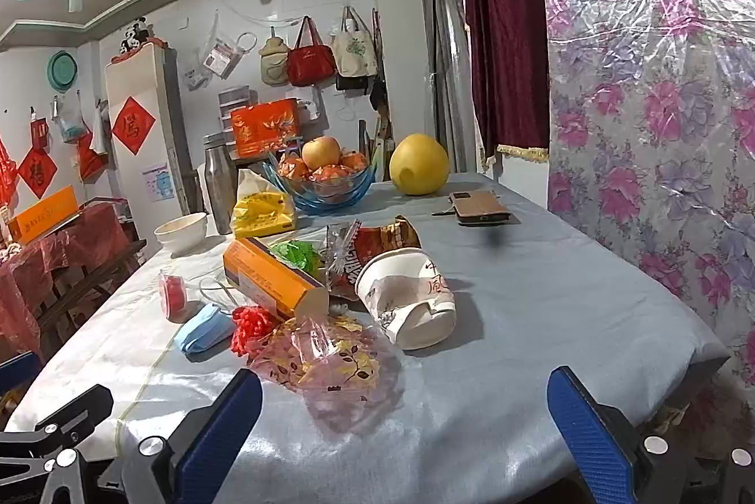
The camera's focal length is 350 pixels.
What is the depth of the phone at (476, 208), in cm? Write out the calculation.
True span ≈ 8.4 cm
Opposite edges: (453, 210), (504, 206)
Apparent span = √((504 - 453)² + (210 - 206)²) = 51 px
Distance = focal length × true span / apparent span = 350 × 8.4 / 51 = 57.6 cm
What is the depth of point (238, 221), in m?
0.603
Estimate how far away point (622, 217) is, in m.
0.571
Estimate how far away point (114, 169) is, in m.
2.114
